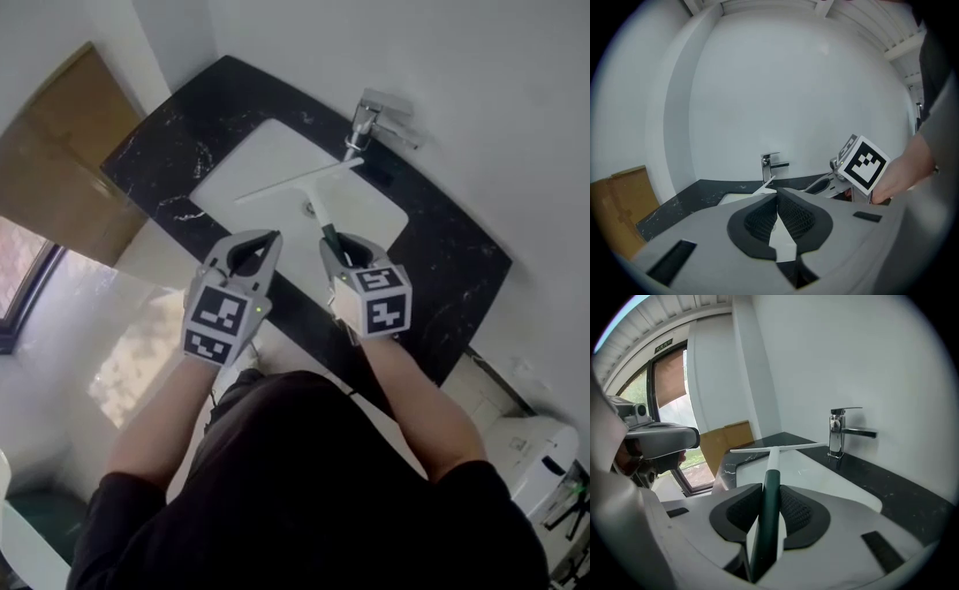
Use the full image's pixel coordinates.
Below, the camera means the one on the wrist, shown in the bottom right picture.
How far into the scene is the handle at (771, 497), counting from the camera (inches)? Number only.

3.7

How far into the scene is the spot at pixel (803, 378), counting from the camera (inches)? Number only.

13.9

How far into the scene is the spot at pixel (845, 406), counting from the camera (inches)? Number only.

9.5

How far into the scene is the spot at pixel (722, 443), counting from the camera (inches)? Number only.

37.3

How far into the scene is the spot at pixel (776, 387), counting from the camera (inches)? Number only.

22.5

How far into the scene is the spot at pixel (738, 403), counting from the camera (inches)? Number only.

35.5

